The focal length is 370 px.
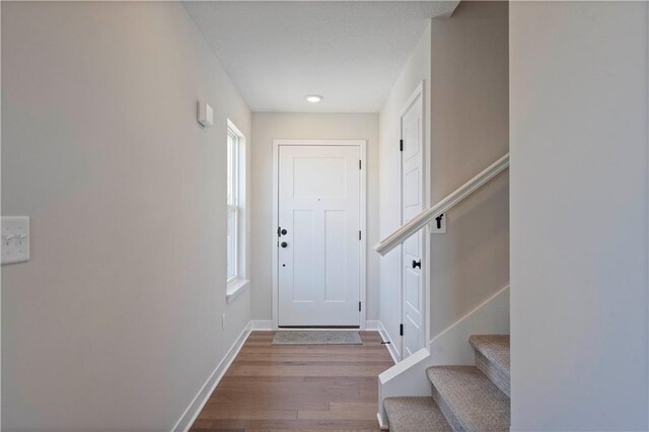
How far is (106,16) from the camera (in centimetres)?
126

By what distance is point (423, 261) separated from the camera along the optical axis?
221 cm

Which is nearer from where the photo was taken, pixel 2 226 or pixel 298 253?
pixel 2 226

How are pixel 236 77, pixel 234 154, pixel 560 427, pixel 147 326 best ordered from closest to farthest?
1. pixel 560 427
2. pixel 147 326
3. pixel 236 77
4. pixel 234 154

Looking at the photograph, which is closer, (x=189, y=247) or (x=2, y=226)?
(x=2, y=226)

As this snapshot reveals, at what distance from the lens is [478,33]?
2.15 metres

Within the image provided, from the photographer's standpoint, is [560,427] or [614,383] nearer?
[614,383]

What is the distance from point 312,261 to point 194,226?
6.52 ft

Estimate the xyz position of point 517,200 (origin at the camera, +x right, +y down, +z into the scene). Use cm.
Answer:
(62, -5, 118)

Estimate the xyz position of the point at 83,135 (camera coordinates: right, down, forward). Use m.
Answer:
(-0.75, -0.25, 1.15)

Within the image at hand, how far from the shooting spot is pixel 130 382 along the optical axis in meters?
1.44

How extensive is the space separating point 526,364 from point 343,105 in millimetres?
3127

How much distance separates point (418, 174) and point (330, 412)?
5.19 ft

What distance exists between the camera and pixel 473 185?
1990mm

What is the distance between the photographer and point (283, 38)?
2334mm

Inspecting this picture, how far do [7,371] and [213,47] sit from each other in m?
2.16

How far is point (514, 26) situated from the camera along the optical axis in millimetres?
1190

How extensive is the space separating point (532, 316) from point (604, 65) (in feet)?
2.20

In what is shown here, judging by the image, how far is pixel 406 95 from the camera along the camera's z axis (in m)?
2.76

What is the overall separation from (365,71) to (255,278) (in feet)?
7.79

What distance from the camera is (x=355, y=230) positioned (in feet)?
13.2

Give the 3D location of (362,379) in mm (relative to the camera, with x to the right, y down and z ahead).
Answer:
(278, 1199, 2711)

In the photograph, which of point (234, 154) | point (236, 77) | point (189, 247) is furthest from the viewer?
point (234, 154)
